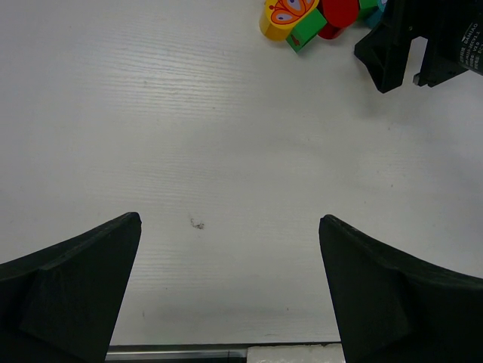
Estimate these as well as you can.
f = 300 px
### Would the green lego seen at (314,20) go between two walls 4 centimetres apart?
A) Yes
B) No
A

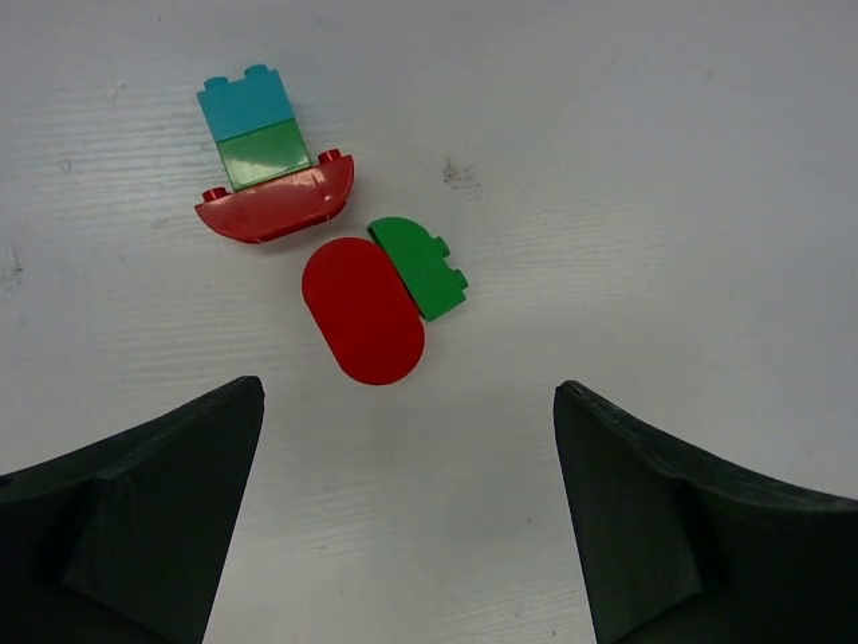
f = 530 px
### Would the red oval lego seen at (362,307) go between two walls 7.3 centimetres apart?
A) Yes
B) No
A

